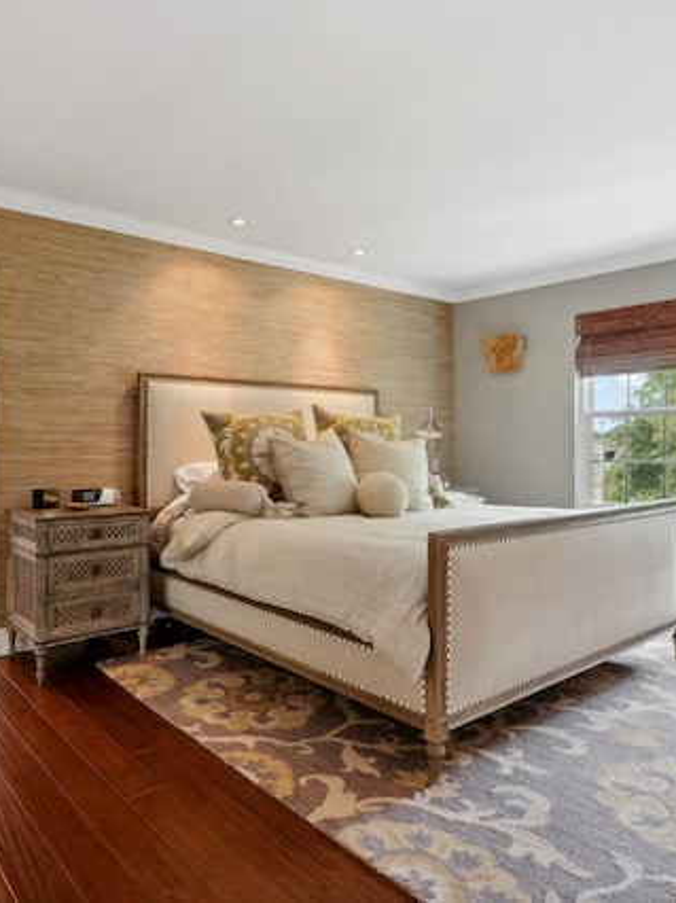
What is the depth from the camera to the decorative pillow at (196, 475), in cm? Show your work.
Edge pixels: (177, 487), (216, 462)
Physical size across the view ≈ 28.7 cm
Size in the image = sqrt((216 - 177)^2 + (487 - 462)^2) = 46 px
Focal length ≈ 630 px
Depth = focal length * physical size / size in the image = 630 * 28.7 / 46 = 393.1 cm
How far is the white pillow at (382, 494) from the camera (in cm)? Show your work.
Edge pixels: (355, 494), (409, 494)
Physical size across the view ≈ 28.7 cm
Size in the image = 409 - 355 = 54 px
Depth = focal length * physical size / size in the image = 630 * 28.7 / 54 = 334.8 cm
